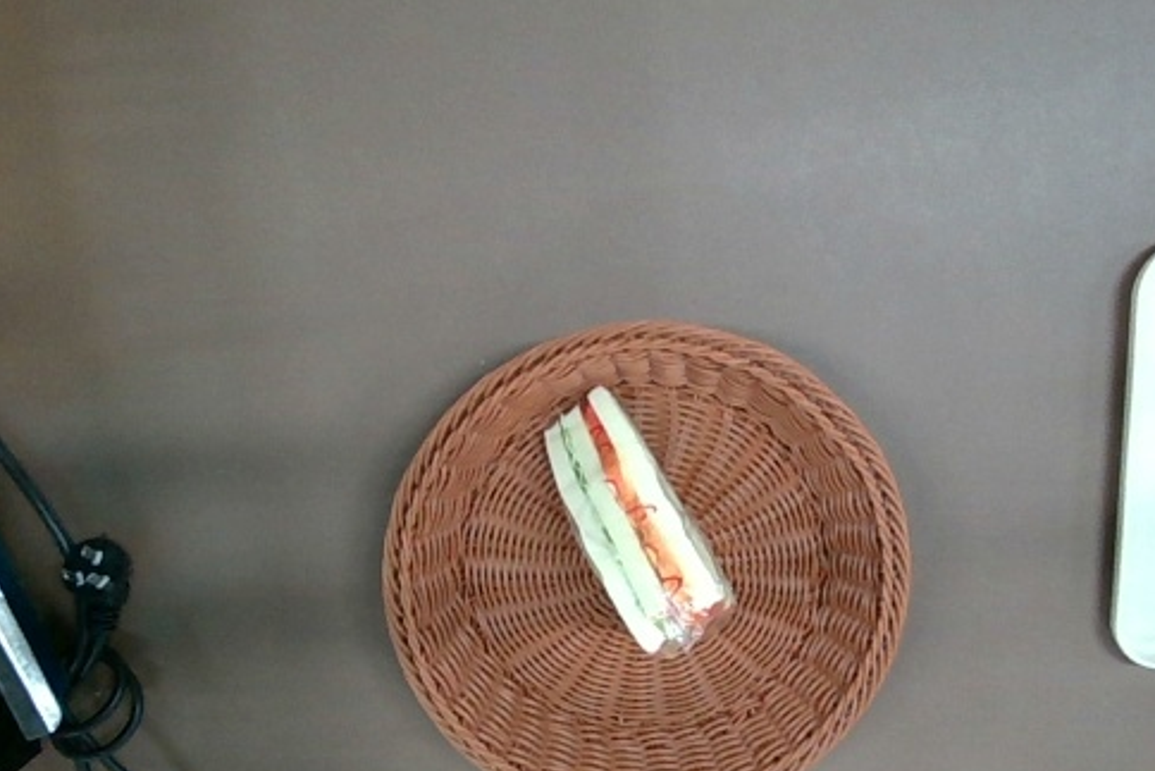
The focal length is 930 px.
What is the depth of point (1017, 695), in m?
0.595
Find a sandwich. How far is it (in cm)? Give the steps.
Location: (635, 519)
Edge pixels: (585, 547), (677, 496)
Apparent span = √((677 − 585)² + (547 − 496)²) = 105 px
True span ≈ 5.4 cm
Depth = focal length × true span / apparent span = 930 × 5.4 / 105 = 47.8 cm
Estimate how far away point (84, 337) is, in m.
0.529
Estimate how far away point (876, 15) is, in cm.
49.6
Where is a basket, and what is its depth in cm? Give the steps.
Location: (490, 695)
Edge pixels: (383, 571), (910, 571)
Apparent span = 910 − 383 = 527 px
True span ≈ 29.5 cm
Depth = focal length × true span / apparent span = 930 × 29.5 / 527 = 52.1 cm
